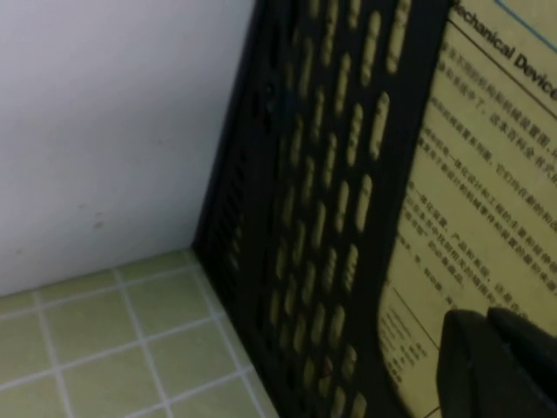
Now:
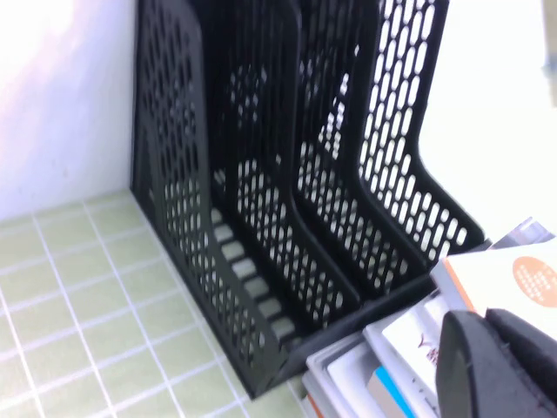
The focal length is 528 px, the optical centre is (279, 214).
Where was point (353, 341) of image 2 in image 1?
out of view
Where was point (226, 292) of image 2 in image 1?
out of view
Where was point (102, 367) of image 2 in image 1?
out of view
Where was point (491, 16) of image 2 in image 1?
out of view
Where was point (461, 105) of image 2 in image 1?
out of view
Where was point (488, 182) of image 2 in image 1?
out of view
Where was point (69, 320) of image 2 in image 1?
out of view
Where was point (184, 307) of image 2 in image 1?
out of view
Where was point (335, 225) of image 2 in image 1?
hidden
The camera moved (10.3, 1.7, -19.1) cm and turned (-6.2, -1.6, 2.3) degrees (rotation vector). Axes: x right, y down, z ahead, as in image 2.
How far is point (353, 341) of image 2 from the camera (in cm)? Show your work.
Same point in image 1: out of view, so can't triangulate
Depth ≈ 46.4 cm
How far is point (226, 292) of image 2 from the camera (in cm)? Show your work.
Same point in image 1: out of view, so can't triangulate
Depth ≈ 46.5 cm
